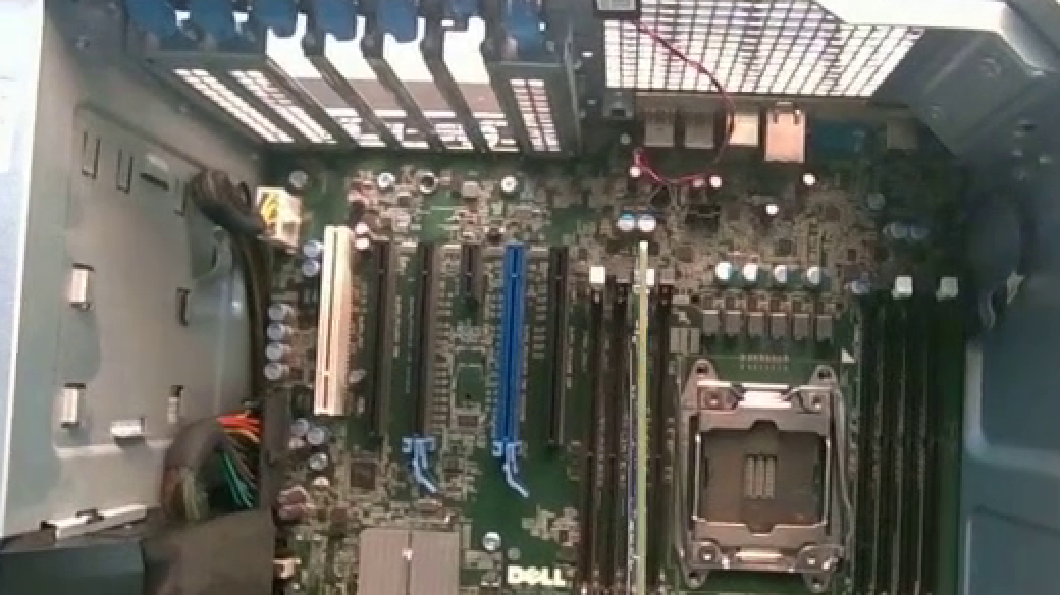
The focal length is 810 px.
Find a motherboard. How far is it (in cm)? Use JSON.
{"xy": [614, 404], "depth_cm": 36.8}
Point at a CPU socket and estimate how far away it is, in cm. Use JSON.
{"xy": [763, 445], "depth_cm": 36.4}
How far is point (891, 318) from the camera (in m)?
0.37
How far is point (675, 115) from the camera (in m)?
0.36
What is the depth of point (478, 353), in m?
0.37
